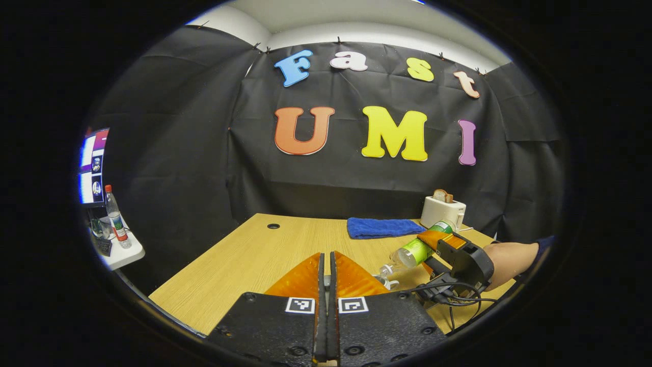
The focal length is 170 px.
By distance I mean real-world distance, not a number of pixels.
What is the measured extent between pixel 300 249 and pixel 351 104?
774mm

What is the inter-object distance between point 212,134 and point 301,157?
49.2 centimetres

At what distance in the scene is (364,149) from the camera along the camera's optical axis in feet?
2.396

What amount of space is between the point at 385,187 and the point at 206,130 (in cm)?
93.0

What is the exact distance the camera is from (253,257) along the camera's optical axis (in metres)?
0.389

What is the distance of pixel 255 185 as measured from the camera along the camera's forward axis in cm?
80.1

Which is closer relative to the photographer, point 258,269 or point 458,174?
point 258,269

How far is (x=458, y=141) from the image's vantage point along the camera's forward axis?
0.634 meters

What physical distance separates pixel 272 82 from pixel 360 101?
545 mm

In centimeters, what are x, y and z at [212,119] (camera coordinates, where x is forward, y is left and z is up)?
(61.5, 57.1, 39.2)

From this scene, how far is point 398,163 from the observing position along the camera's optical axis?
2.331 feet

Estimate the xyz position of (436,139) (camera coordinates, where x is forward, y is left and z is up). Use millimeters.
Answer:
(661, -571, 277)

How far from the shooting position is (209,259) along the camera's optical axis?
325 mm

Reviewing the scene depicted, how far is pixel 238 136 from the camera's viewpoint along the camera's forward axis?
75.1 centimetres

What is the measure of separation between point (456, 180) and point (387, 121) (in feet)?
1.686

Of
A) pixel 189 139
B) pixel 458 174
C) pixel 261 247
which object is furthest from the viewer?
pixel 458 174

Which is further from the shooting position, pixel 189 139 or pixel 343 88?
pixel 343 88

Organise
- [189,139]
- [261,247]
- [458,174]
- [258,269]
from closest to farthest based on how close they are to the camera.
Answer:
1. [258,269]
2. [261,247]
3. [189,139]
4. [458,174]

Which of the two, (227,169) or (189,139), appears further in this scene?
(227,169)

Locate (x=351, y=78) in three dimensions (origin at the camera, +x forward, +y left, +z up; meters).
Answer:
(0.699, -0.148, 0.683)

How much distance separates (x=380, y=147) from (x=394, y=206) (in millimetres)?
328

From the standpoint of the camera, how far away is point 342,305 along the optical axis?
2.47 inches

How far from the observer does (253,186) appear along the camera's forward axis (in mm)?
805
